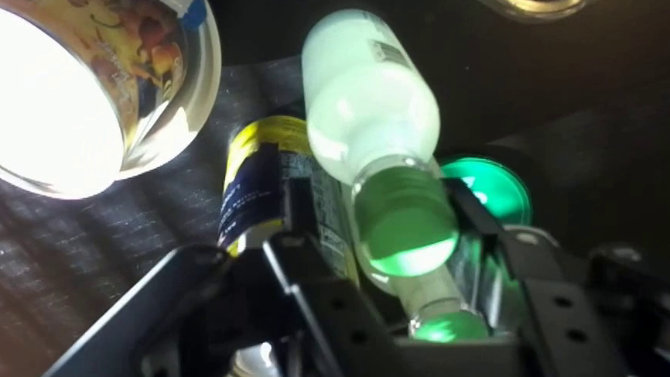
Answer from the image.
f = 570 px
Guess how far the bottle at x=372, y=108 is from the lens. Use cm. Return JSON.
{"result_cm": 18.0}
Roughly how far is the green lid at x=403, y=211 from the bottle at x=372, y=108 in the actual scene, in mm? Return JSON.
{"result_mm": 45}
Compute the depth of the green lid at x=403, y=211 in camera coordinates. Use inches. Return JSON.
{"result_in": 5.7}
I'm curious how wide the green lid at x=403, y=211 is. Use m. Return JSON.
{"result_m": 0.025}
